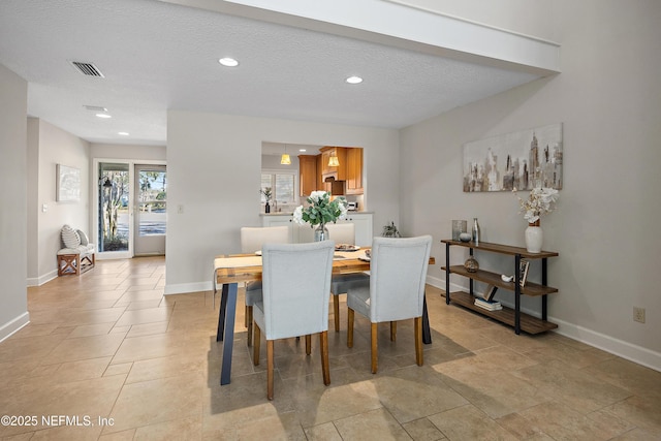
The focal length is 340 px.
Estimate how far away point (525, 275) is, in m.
3.19
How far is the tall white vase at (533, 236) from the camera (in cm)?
305.3
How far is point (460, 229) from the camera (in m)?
3.95
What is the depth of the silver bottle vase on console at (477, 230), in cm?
374.0
